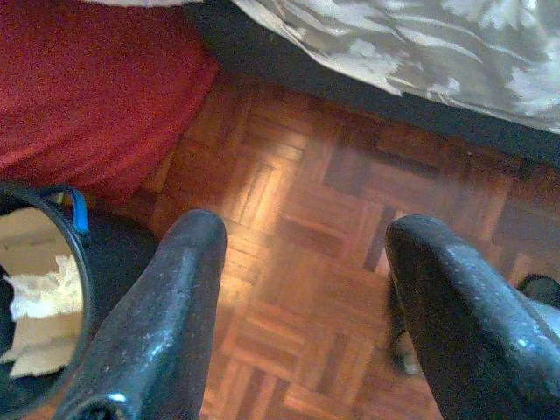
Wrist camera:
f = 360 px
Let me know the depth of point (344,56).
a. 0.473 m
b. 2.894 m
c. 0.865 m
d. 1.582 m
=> a
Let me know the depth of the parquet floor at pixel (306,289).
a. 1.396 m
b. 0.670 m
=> b
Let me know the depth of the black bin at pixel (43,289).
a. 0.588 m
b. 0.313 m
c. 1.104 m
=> a
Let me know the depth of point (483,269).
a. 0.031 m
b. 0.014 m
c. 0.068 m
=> c
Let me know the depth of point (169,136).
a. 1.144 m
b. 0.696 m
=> b
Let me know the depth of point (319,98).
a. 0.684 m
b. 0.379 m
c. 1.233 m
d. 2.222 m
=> a
